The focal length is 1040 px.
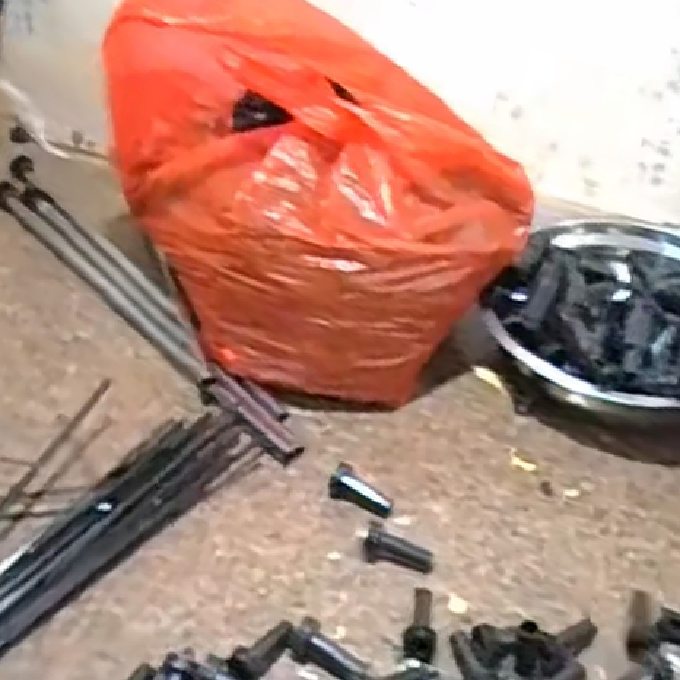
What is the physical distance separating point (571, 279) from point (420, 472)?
0.17 meters

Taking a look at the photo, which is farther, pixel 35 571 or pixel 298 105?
pixel 298 105

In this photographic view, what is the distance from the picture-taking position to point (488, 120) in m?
0.79

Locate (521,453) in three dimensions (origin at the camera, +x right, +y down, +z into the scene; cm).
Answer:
(11.1, 6.9, 63.7)

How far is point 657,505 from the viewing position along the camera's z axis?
611mm

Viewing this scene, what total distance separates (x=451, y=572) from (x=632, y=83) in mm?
384

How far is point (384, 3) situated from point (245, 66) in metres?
0.19

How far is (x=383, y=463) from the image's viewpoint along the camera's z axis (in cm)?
62.3

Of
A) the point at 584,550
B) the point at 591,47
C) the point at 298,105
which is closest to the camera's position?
the point at 584,550

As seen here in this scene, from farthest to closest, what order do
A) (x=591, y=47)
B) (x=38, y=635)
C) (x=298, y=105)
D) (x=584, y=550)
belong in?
(x=591, y=47), (x=298, y=105), (x=584, y=550), (x=38, y=635)

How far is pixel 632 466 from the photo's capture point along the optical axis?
640 mm

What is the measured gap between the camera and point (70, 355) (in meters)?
0.69

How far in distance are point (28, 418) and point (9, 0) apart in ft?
1.41

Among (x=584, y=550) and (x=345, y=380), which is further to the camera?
(x=345, y=380)

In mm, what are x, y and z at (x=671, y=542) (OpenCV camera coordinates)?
(186, 113, 588)

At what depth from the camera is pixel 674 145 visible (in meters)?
0.75

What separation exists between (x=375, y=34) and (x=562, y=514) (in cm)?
40.3

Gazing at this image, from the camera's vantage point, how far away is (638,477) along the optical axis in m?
0.63

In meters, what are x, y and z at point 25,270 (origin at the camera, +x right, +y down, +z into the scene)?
(-0.229, -0.051, 0.760)

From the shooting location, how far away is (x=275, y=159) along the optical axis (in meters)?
0.65

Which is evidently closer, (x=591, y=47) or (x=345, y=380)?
(x=345, y=380)

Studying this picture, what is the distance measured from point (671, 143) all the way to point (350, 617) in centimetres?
42.2

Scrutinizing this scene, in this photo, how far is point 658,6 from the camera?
70.4cm
